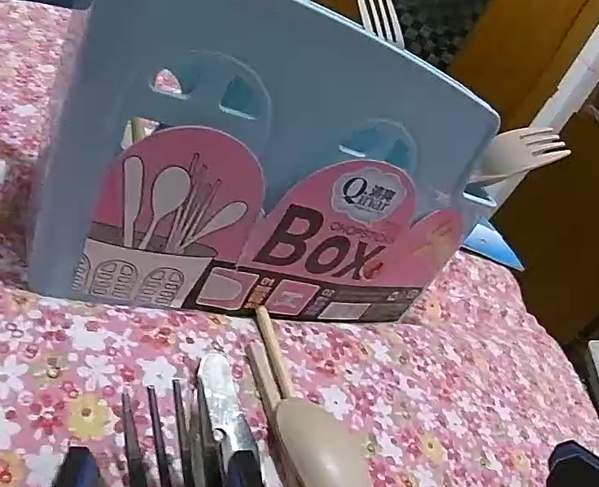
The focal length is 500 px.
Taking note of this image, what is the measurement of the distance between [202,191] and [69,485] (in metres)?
0.092

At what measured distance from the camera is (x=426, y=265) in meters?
0.227

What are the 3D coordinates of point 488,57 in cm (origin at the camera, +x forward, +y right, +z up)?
(135.2, 58.5, 56.1)

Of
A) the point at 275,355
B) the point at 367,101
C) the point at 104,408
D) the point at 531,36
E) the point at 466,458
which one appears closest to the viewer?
the point at 104,408

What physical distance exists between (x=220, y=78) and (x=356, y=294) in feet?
0.374

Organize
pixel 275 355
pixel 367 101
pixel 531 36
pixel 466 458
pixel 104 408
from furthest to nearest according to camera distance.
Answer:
pixel 531 36
pixel 466 458
pixel 275 355
pixel 367 101
pixel 104 408

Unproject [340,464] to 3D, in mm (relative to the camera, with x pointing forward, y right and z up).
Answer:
(142, 15, -65)

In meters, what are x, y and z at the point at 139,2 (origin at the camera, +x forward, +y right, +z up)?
(0.110, -0.035, 0.061)

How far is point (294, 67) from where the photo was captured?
0.134m

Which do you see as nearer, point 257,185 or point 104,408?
point 104,408

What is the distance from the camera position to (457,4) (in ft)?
4.184

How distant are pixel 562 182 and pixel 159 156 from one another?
1.369 metres

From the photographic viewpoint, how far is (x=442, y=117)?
164mm

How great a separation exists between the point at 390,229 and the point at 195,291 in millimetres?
76

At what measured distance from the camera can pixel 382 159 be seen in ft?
0.544

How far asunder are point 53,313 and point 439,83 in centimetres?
14.4

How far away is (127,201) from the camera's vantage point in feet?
0.462

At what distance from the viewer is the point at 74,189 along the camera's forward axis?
0.444 ft

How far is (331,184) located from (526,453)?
17.8 centimetres

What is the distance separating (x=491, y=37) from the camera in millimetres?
1317

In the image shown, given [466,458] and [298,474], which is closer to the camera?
[298,474]

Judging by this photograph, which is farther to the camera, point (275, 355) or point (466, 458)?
point (466, 458)

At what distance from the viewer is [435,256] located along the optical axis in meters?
0.225
